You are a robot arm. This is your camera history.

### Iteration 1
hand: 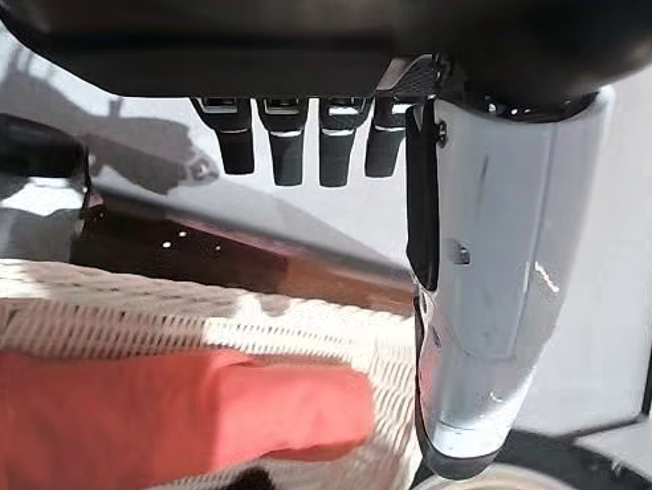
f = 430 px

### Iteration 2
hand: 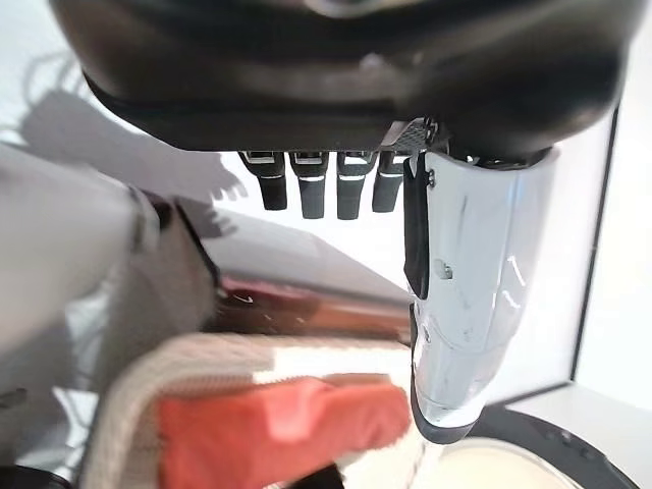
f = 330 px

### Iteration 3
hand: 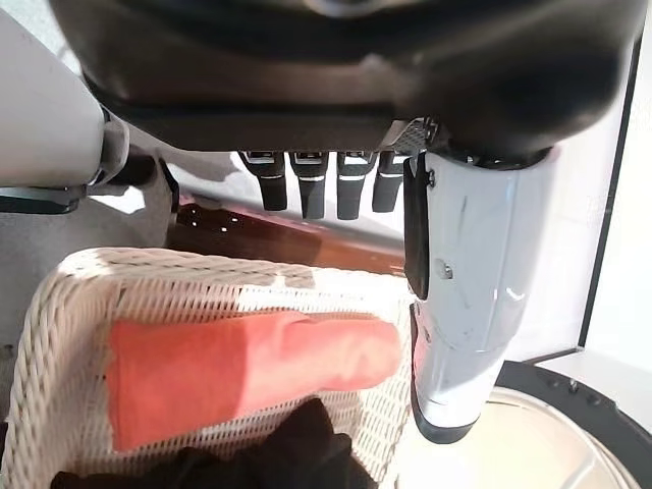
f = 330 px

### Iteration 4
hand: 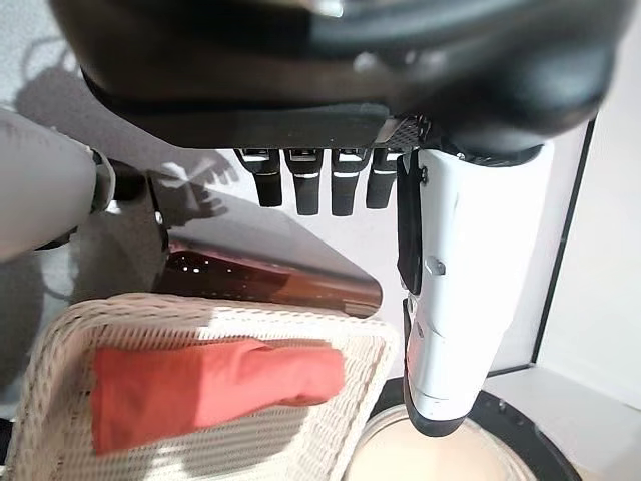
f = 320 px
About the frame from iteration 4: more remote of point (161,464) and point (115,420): point (161,464)
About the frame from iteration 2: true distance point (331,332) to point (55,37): 53.8 cm
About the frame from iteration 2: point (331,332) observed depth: 31.9 cm
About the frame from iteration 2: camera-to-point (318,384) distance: 29.6 cm
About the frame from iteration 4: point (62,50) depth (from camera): 48.4 cm
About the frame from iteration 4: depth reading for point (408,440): 53.6 cm
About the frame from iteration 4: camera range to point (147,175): 57.5 cm
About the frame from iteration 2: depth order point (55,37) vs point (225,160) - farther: point (225,160)
